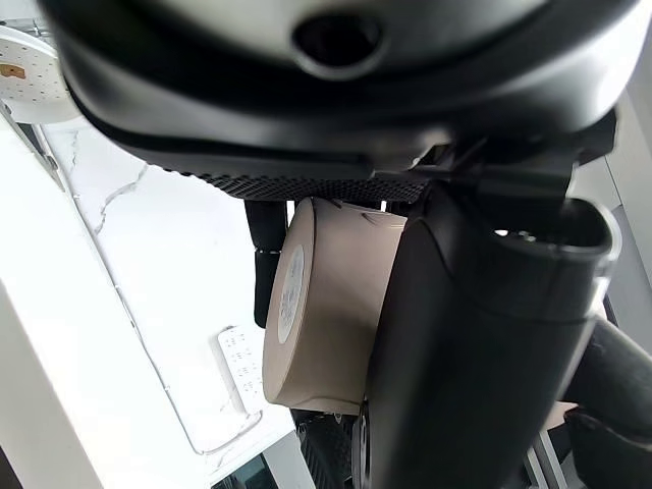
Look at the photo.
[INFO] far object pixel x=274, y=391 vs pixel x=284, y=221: Pixel x=284, y=221.
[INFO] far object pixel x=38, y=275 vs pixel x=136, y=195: Pixel x=136, y=195.
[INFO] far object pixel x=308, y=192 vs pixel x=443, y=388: Pixel x=308, y=192.
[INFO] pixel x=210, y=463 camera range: 68.2 centimetres.
